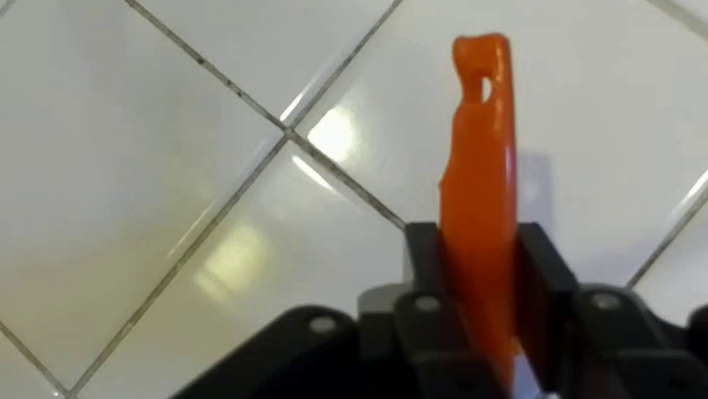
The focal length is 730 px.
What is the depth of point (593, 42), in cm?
22.8
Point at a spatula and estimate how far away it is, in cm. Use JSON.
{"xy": [479, 188], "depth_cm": 15.5}
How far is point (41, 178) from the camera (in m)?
0.26
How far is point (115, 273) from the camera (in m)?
0.25
